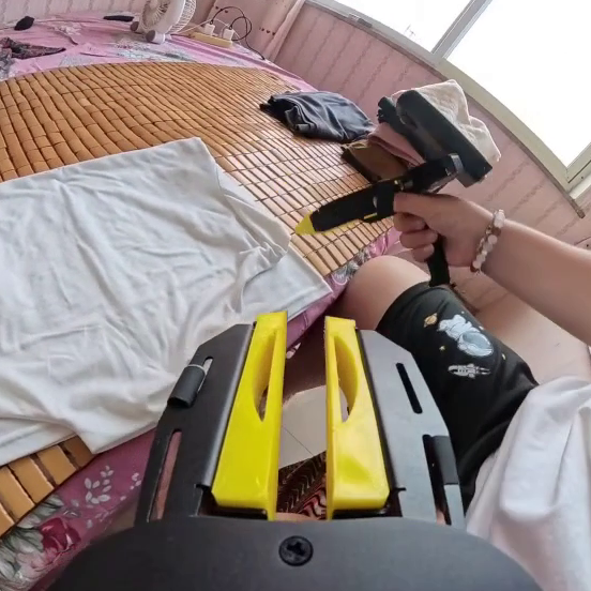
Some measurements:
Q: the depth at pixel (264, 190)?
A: Roughly 45.0 cm
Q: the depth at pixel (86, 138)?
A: Roughly 36.1 cm
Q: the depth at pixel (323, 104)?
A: Roughly 73.7 cm
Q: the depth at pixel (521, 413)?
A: Roughly 18.6 cm
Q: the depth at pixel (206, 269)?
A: Roughly 30.7 cm
